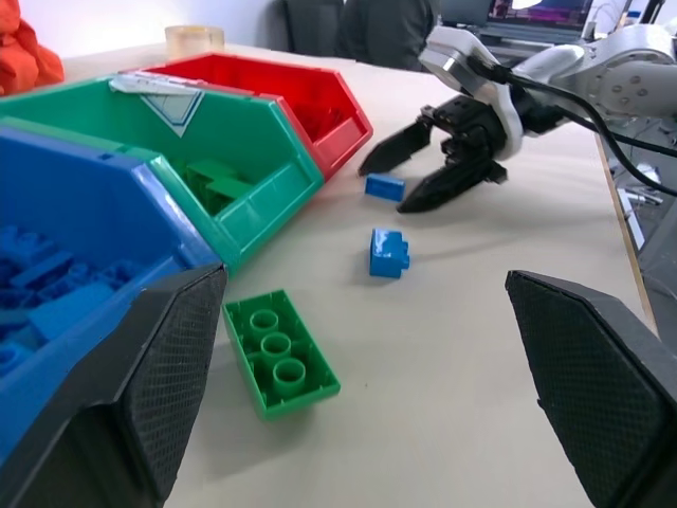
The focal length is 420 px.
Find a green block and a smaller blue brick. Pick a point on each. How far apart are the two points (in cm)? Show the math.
Green block: pixel (288, 375), depth ~ 16.4 cm
Smaller blue brick: pixel (379, 185), depth ~ 32.9 cm
Offset in the image plane ~ 11.4 cm
Depth offset = 32.9 - 16.4 = 16.5 cm
Total distance = sqrt(offset in the image plane**2 + depth offset**2) = sqrt(11.4**2 + 16.5**2) = 20.1 cm
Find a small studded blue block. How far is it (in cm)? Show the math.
Pixel: (388, 253)
Opposite edges: (370, 252), (407, 254)
Apparent size = sqrt((407 - 370)**2 + (254 - 252)**2) = 37 px
True size ~ 2.2 cm
Distance = focal length * true size / apparent size = 420 * 2.2 / 37 = 25.0 cm
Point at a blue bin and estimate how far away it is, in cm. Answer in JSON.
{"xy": [59, 302], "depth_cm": 17.9}
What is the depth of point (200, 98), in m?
0.298
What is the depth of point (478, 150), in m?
0.318
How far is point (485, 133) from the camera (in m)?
0.315
